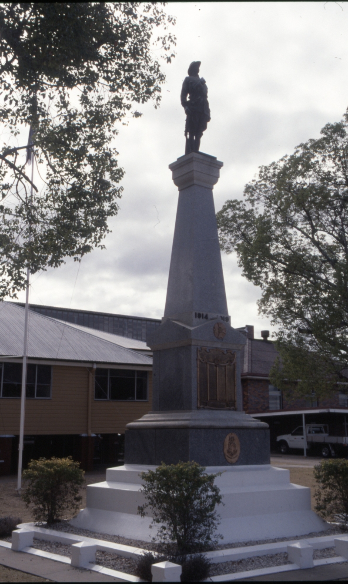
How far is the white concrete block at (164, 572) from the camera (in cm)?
611.3
